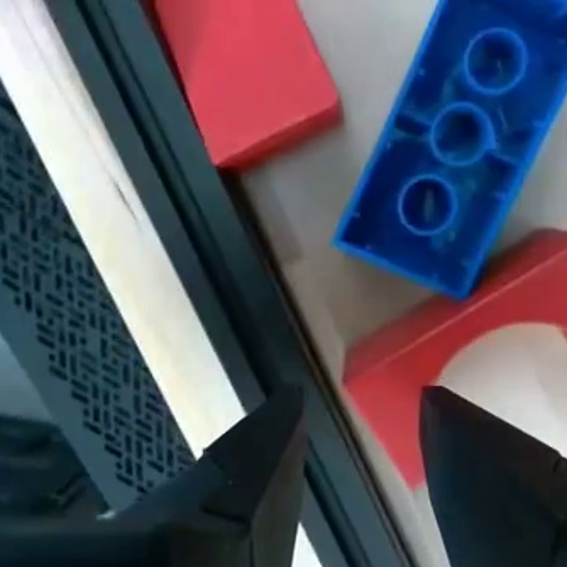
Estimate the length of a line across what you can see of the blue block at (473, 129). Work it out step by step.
Real size ~ 3.2 cm
Opposite edges: (398, 96), (536, 157)
Size in pixels = sqrt((536 - 398)**2 + (157 - 96)**2) = 151 px
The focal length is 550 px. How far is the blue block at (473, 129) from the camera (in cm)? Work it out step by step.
Depth = focal length * real size / size in pixels = 550 * 3.2 / 151 = 11.7 cm
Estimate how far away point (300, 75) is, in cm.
11.6
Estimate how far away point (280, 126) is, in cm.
11.5
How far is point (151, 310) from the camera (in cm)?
14.3
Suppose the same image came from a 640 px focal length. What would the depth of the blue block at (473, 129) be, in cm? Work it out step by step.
Depth = focal length * real size / size in pixels = 640 * 3.2 / 151 = 13.6 cm
